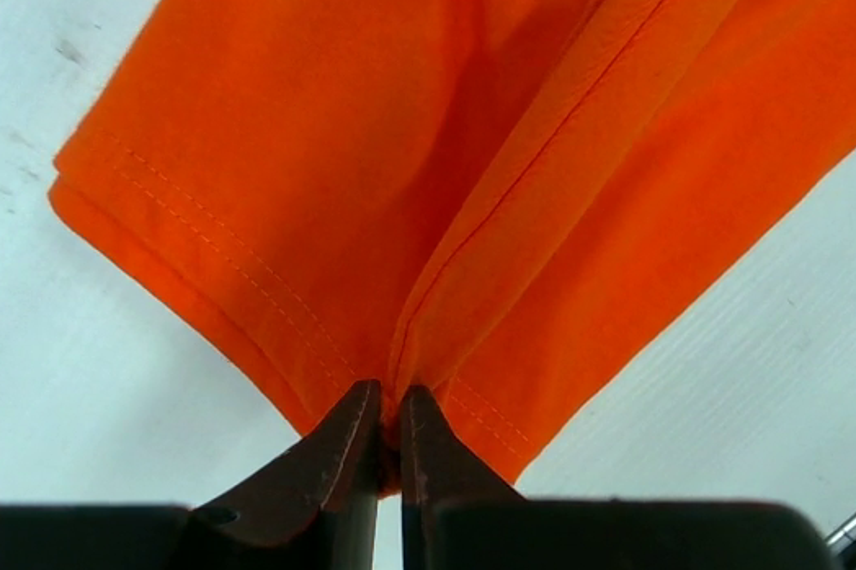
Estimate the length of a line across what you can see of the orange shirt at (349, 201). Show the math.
Real size: about 22.7 cm
Edge pixels: (53, 201), (796, 201)
Apparent size = 796 - 53 = 743 px
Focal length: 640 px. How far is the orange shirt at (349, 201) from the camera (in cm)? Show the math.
Depth = focal length * real size / apparent size = 640 * 22.7 / 743 = 19.6 cm
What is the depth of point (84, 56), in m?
0.18
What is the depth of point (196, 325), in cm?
19.7
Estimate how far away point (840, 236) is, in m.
0.21
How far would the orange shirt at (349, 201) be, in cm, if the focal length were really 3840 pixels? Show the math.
Depth = focal length * real size / apparent size = 3840 * 22.7 / 743 = 117.3 cm
